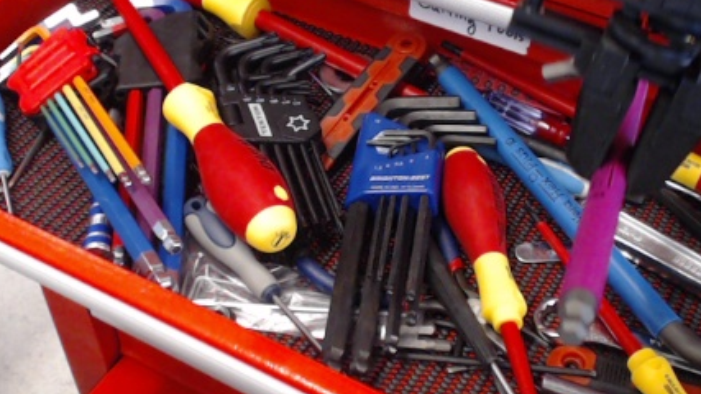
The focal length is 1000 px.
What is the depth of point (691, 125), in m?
0.317
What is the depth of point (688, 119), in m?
0.316
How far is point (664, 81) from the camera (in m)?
0.322
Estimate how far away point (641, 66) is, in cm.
31.7
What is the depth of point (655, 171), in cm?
33.0
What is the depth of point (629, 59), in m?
0.312
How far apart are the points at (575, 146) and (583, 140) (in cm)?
0.4
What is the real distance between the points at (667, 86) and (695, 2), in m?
0.032
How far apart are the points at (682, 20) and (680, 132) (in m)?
0.038
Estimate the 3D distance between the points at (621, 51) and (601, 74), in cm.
1.0
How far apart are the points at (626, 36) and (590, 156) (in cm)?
4.3
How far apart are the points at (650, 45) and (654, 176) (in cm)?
4.3
